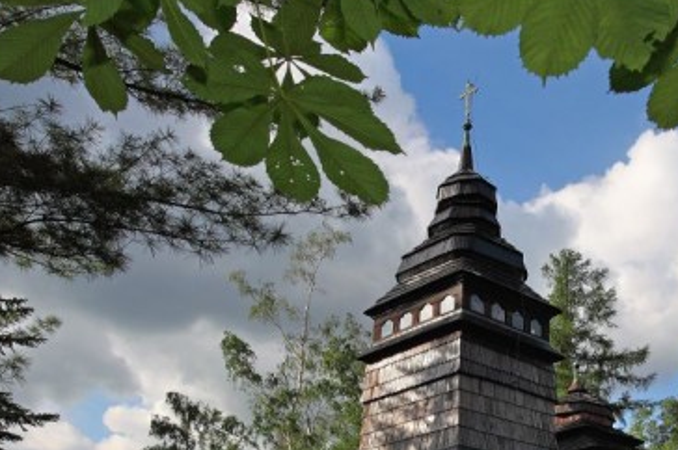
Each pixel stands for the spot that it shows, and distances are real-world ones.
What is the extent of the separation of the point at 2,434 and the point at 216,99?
24.3 metres

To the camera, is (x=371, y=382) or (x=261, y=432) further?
(x=261, y=432)

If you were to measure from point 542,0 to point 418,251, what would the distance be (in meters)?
22.0

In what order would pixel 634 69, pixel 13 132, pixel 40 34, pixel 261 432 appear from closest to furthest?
pixel 634 69, pixel 40 34, pixel 13 132, pixel 261 432

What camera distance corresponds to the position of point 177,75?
675cm

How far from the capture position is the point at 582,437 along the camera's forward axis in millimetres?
23293

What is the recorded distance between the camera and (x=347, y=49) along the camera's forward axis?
1.97 m

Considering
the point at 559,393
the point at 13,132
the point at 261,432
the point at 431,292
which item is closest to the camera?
the point at 13,132

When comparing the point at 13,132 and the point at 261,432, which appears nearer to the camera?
the point at 13,132

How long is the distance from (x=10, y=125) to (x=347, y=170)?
6.43 meters

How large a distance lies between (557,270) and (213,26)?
129 feet

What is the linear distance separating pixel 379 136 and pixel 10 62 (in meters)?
0.65

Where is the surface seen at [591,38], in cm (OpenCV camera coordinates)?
(35, -26, 118)

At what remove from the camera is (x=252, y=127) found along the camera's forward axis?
180 cm

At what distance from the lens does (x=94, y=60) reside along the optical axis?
1.90 meters

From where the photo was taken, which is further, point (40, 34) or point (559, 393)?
point (559, 393)

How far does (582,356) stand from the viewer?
127ft

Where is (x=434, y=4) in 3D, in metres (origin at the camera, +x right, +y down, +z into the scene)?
(0.17, -0.37, 1.51)

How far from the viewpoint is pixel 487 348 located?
20.4 metres

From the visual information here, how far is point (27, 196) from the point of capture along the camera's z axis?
7785 mm

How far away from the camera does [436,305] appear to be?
2120 centimetres

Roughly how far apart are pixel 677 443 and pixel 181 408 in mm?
19780

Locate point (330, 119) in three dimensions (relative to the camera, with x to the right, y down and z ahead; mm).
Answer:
(-9, -188, 1618)
